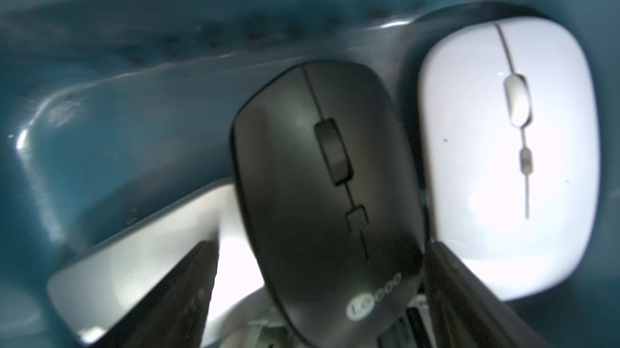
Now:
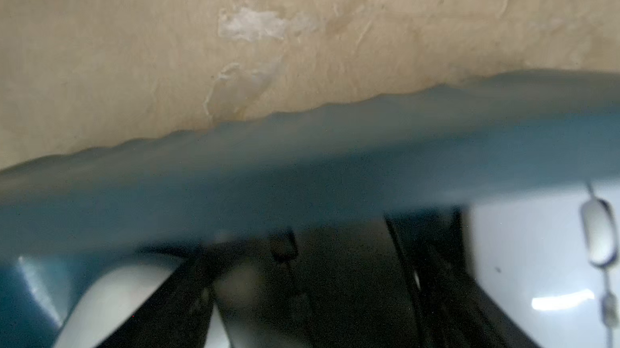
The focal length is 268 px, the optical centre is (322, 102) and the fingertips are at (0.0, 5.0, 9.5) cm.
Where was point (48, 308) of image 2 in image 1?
[49, 223]
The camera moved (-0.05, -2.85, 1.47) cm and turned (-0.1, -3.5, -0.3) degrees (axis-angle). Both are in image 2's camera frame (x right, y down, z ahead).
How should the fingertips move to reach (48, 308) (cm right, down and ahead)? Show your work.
Same point in image 1: (49, 223)
Lens distortion: small
Corrected for the turn = (49, 223) rotated by (0.1, 3.5, 0.3) degrees = (80, 214)
Shift in y = 214 - 308 = -94 px
Pixels from centre = 214 - 102 = 112 px
Depth = (focal length × move down - pixels from centre × move ahead) / shift = (268 × (-2.85) - 112 × 1.47) / (-94) = (-763.8 - 164.64) / (-94) = -928.44 / (-94) = 9.9 cm
Right of the camera ≈ -10.1 cm
Down from the camera ≈ 7.2 cm
Offset = (right, down, depth) - fingertips = (-10.1, 7.2, 9.9) - (0.0, 5.0, 9.5) = (-10.1, 2.2, 0.4) cm
Would the fingertips close on that exact spot? no
